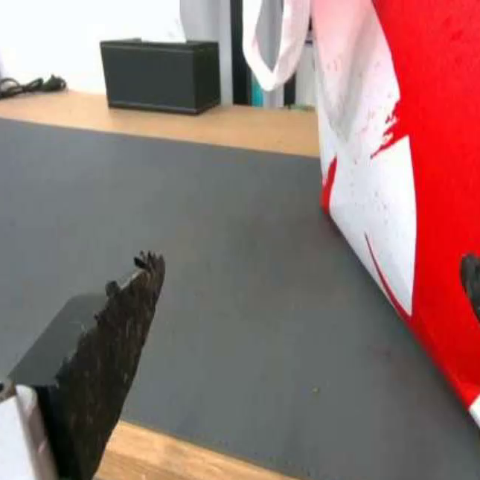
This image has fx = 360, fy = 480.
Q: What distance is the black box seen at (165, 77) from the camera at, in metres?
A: 0.699 metres.
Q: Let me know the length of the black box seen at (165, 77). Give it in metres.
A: 0.228 metres.
